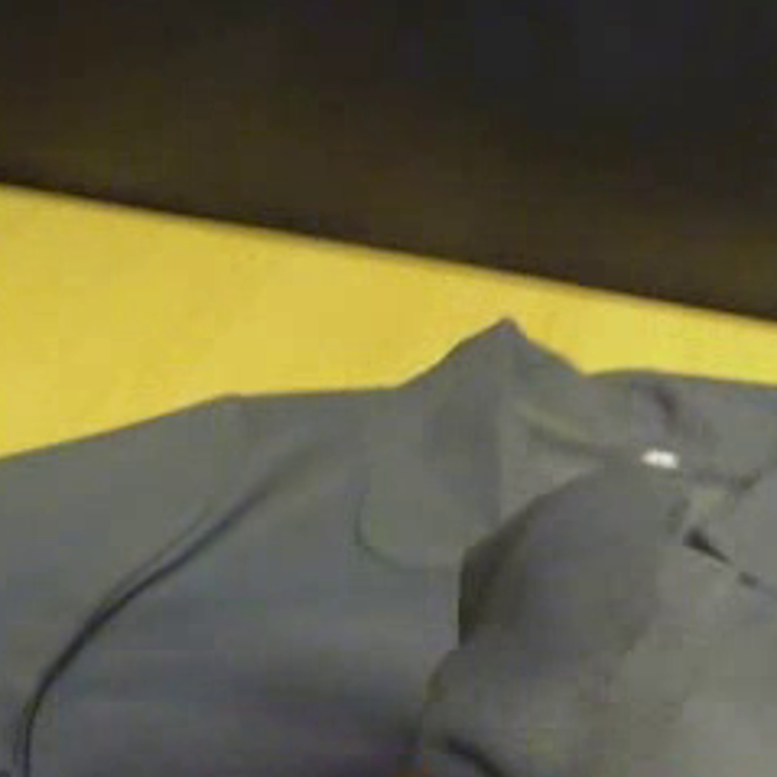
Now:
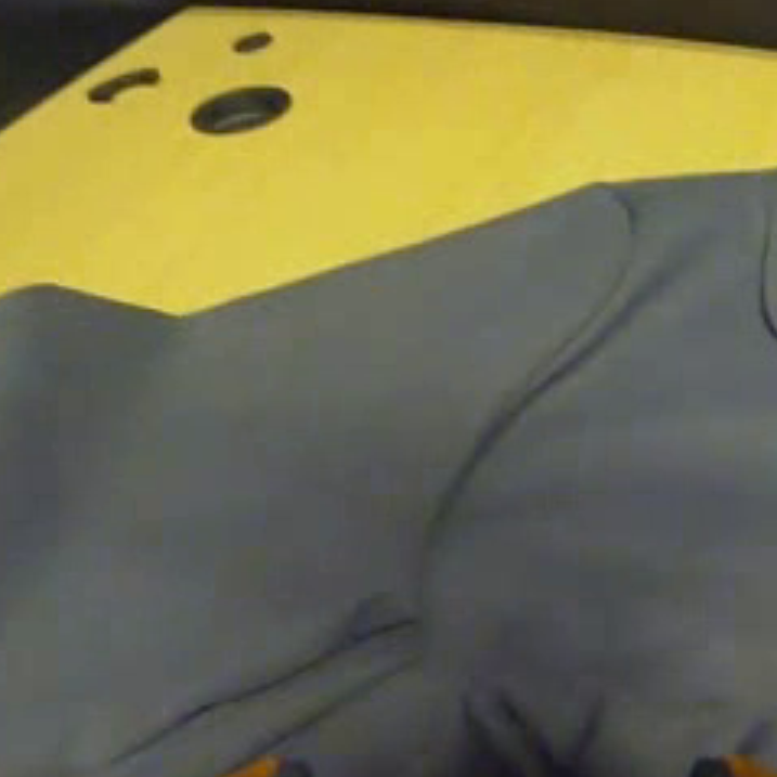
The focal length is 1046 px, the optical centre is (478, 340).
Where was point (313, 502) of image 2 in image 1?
out of view
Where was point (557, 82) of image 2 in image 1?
[218, 285]
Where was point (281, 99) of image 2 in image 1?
out of view
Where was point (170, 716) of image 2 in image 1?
out of view
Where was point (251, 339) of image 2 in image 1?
out of view
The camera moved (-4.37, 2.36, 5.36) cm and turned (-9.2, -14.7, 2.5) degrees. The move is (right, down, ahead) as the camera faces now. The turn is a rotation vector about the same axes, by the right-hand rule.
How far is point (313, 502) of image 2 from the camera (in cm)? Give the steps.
Match in image 1: out of view, so can't triangulate
Depth by eye ~ 29.7 cm
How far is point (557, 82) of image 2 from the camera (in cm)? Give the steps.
Match in image 1: (218, 285)
Lens distortion: too large to triangulate
Depth by eye ~ 54.1 cm
